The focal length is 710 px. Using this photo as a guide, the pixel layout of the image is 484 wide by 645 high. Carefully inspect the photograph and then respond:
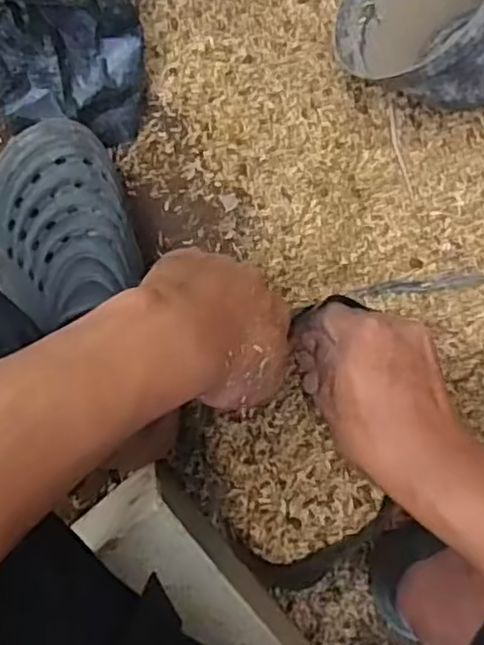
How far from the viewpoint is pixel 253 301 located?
386mm

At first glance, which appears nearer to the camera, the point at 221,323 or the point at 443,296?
the point at 221,323

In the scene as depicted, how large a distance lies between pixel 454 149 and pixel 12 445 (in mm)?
453

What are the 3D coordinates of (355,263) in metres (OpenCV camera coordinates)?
(0.093, -0.050, 0.589)

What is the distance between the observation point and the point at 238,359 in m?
0.358

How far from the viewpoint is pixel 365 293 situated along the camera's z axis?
1.956 ft

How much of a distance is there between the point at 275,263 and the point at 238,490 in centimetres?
19.1

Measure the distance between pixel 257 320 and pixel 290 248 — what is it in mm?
213

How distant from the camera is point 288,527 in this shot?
0.494 metres

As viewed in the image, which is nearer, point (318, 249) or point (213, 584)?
point (213, 584)

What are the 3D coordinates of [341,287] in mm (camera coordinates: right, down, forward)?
(82, -31, 600)

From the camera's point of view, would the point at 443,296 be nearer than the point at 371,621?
Yes

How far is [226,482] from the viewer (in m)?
0.488

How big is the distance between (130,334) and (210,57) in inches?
13.21

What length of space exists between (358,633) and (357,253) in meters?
0.329

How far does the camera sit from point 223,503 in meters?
0.489

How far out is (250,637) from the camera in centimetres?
52.4

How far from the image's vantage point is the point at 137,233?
58.1 cm

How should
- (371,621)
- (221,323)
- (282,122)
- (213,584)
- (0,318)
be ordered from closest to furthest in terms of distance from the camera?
(221,323), (0,318), (213,584), (282,122), (371,621)

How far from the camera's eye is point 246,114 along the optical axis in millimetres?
574

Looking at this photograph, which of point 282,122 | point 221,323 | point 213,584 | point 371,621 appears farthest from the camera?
point 371,621

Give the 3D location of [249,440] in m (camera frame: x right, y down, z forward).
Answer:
(0.004, 0.078, 0.493)

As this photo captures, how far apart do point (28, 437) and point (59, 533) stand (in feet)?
0.391
